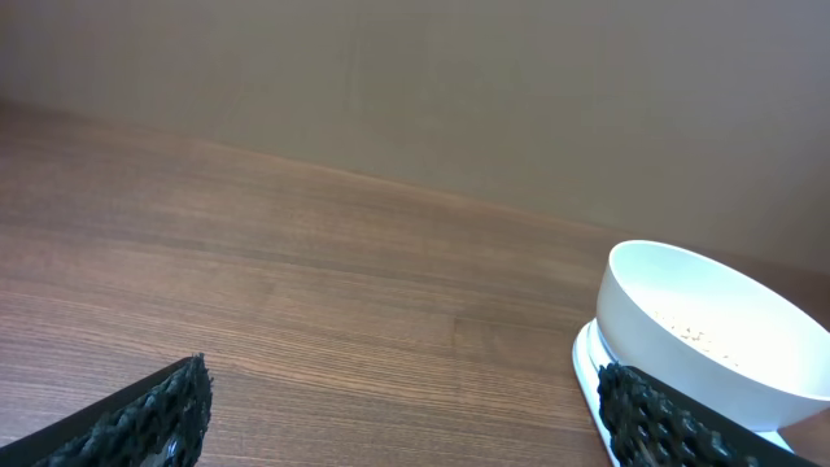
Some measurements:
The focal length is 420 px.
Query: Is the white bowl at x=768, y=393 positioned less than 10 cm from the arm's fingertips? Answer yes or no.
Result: no
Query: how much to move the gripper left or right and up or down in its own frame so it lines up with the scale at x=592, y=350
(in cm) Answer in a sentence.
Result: The sideways and vertical offset from the gripper's axis to the scale at x=592, y=350 is 14.2 cm right and 16.1 cm down.
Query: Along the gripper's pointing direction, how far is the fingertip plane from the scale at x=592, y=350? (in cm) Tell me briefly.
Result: 19.2 cm forward.
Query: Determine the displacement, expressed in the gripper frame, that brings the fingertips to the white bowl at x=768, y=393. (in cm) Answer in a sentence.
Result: Go 20.4 cm right, 11.7 cm down and 10.6 cm forward.
